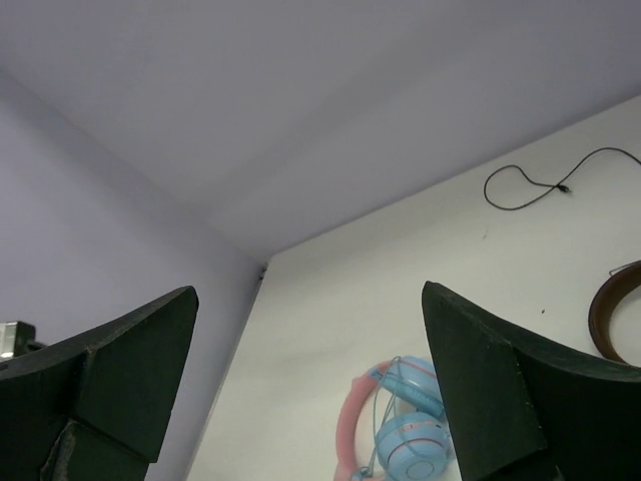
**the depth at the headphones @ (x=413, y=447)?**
0.444 metres.

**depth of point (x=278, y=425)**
0.716 metres.

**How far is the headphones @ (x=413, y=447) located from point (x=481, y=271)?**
0.296 metres.

